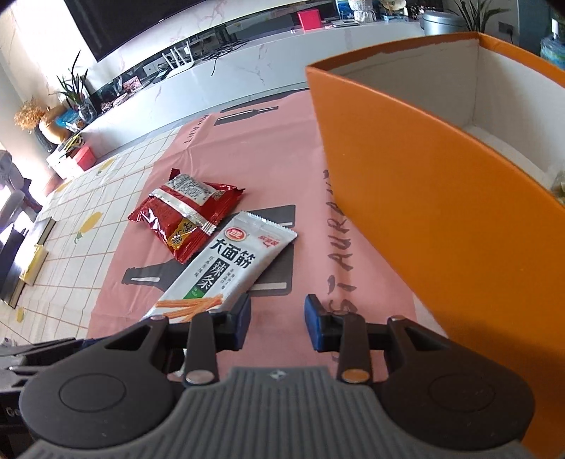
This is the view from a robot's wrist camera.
Can you tell how far pixel (278, 362) is from the camera (centimeters)? -> 14.8 cm
What's the depth of pixel (287, 176) in this frame (centimeters)? -> 24.9 cm
I'm trying to tell which is farther from the camera, pixel (159, 251) or pixel (257, 95). -> Pixel (257, 95)
Camera-wise, pixel (409, 95) or pixel (125, 197), which is closer? -> Pixel (409, 95)
